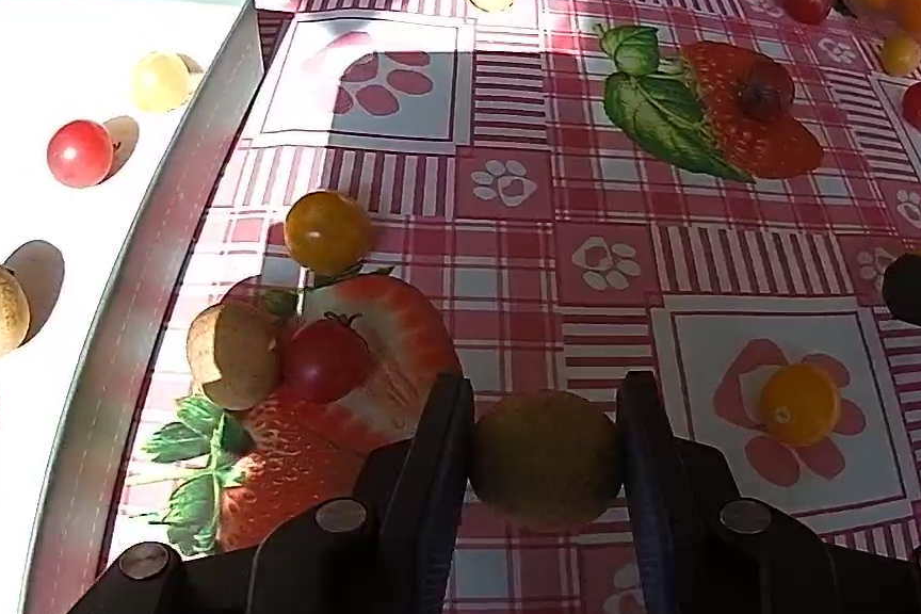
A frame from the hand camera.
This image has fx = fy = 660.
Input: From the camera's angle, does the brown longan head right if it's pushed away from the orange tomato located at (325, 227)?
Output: yes
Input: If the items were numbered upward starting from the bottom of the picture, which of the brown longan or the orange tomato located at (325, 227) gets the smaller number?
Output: the brown longan
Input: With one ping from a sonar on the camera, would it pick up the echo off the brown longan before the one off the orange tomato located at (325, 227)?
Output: yes
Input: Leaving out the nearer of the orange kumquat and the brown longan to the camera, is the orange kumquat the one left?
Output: yes
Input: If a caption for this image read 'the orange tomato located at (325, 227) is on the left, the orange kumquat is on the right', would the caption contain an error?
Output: no
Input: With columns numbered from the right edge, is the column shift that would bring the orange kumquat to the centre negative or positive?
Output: positive
